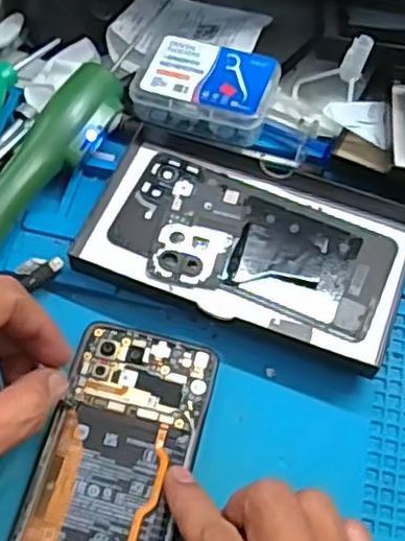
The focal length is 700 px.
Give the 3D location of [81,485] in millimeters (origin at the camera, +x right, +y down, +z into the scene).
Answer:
(-59, 104, 340)

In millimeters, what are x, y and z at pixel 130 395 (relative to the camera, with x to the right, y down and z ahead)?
(-37, 65, 364)

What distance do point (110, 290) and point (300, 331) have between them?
0.352 ft

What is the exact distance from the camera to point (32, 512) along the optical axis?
13.10 inches

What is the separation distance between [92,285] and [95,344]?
35 millimetres

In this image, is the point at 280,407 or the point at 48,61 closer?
the point at 280,407

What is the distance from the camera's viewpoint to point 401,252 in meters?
0.403

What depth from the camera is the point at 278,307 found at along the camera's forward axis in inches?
15.11

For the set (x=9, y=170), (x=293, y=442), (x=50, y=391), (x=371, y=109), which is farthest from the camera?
(x=371, y=109)

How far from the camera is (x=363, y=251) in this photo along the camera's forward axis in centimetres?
40.4

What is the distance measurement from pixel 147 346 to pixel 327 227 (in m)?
0.127

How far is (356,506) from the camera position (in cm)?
34.8

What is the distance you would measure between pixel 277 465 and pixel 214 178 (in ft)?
0.566

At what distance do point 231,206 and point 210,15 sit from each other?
6.39 inches

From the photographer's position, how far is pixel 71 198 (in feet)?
1.413

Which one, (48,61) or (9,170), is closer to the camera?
(9,170)

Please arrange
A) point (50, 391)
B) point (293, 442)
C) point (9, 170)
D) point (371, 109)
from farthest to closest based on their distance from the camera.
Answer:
point (371, 109)
point (9, 170)
point (293, 442)
point (50, 391)

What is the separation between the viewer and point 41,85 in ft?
1.520

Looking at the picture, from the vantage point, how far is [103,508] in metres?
0.336

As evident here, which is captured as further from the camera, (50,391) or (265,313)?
(265,313)

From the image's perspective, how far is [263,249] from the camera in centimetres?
40.0

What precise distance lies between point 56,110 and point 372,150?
0.195 m

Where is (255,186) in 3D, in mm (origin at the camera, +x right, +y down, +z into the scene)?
(32, -51, 424)
